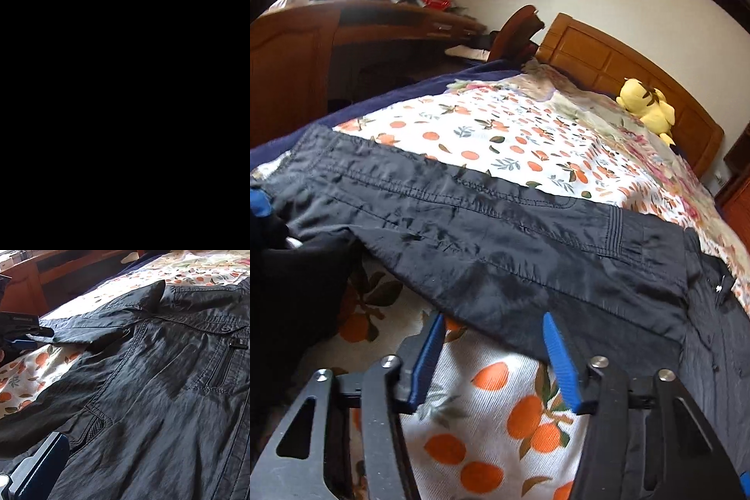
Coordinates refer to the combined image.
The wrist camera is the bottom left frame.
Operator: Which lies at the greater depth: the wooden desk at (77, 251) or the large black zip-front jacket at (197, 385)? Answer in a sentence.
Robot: Ranking the wooden desk at (77, 251) and the large black zip-front jacket at (197, 385) by depth, the farther comes out as the wooden desk.
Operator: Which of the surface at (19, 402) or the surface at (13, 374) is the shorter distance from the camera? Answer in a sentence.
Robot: For the surface at (19, 402) versus the surface at (13, 374), closer to the camera is the surface at (19, 402).
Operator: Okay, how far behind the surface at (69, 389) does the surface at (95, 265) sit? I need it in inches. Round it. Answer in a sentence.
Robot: In this image, the surface at (95, 265) is behind the surface at (69, 389) by roughly 45 inches.
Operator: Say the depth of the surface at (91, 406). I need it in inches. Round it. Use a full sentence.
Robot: The distance between the camera and the surface at (91, 406) comes out to 9 inches.
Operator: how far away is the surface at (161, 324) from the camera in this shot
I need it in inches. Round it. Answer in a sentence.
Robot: The surface at (161, 324) has a depth from the camera of 13 inches.
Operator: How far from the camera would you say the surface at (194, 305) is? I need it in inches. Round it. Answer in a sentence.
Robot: The surface at (194, 305) lies at roughly 14 inches from the camera.
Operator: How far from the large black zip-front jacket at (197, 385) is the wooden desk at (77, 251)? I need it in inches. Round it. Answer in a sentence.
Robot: A string stretched from the wooden desk at (77, 251) to the large black zip-front jacket at (197, 385) would measure 55 inches.
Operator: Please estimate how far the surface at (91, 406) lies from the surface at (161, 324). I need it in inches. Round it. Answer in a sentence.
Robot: The estimated distance from the surface at (161, 324) to the surface at (91, 406) is 7 inches.
